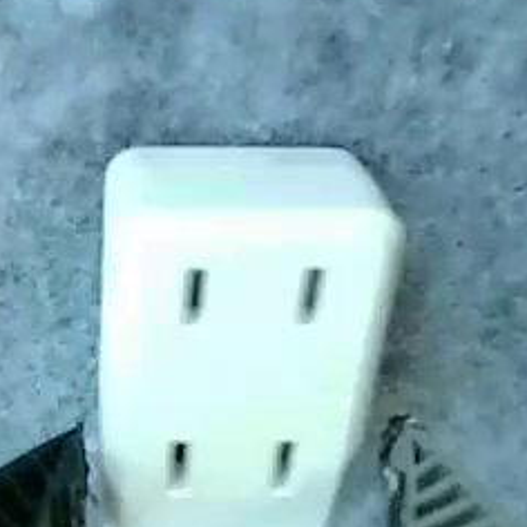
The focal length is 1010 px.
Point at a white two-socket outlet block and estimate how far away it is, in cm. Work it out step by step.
Pixel: (251, 257)
Opposite edges: (99, 359), (375, 369)
Size in the image = sqrt((375 - 99)^2 + (369 - 359)^2) = 276 px
Actual size: about 3.0 cm
Distance = focal length * actual size / size in the image = 1010 * 3.0 / 276 = 11.0 cm
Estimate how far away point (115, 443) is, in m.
0.117
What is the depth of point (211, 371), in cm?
10.9
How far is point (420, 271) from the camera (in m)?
0.124
